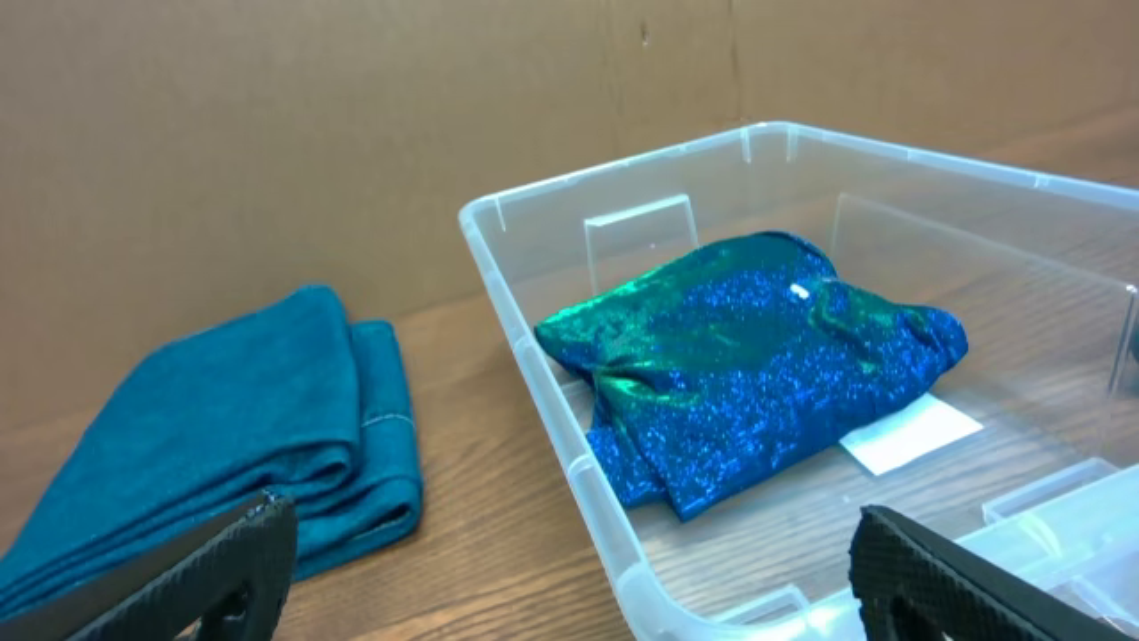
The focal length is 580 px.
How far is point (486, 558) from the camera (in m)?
0.310
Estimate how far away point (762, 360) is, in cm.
33.2
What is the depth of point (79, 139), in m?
0.471
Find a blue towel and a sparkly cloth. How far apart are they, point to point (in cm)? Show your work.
Blue towel: at (234, 444), depth ≈ 35.3 cm
Sparkly cloth: at (748, 373), depth ≈ 32.6 cm
Difference in the image plane ≈ 31.1 cm
Depth difference = 35.3 − 32.6 = 2.7 cm
Distance = √(difference in the image plane² + depth difference²) = √(31.1² + 2.7²) = 31.2 cm
